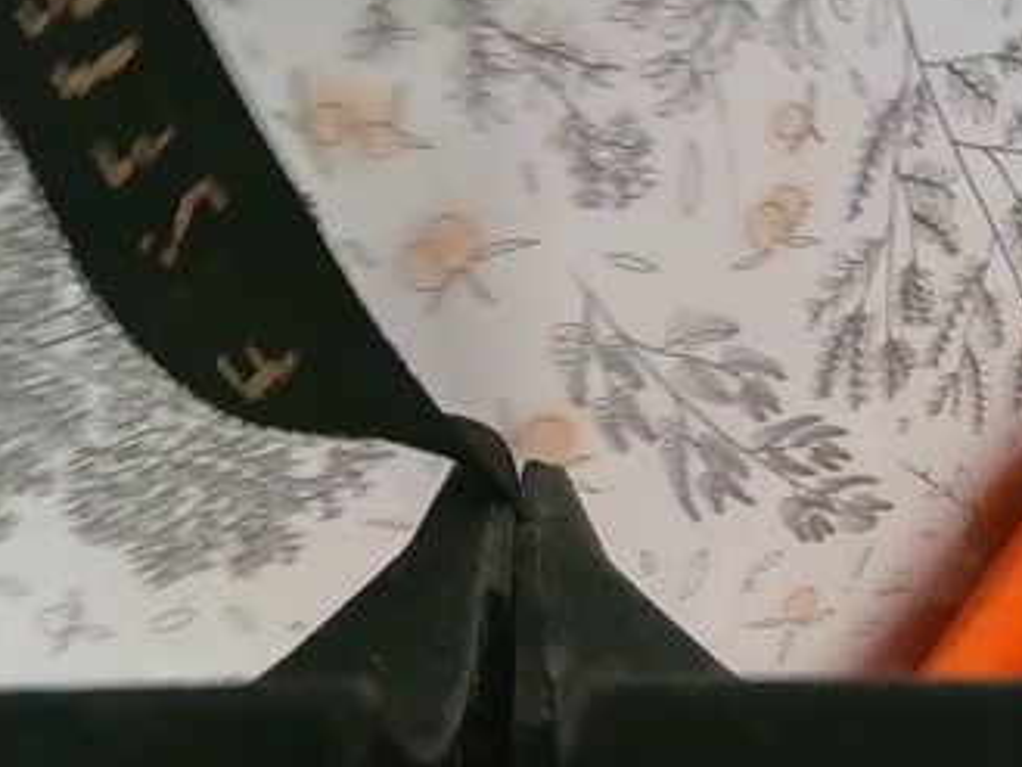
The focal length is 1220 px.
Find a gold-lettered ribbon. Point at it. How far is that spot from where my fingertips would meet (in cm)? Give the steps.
Where the fingertips would meet: at (514, 479), depth ≈ 14.9 cm
Gold-lettered ribbon: at (194, 237), depth ≈ 19.0 cm
Forward = object depth − fingertip depth = 19.0 − 14.9 = 4.1 cm
Right of the fingertips ≈ -5.0 cm
Down from the fingertips ≈ -3.2 cm
Distance = √(forward² + right² + down²) = √(4.1² + (-5.0)² + (-3.2)²) = 7.2 cm
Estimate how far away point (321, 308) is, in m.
0.203
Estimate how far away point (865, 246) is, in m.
0.249
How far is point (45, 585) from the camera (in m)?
0.204
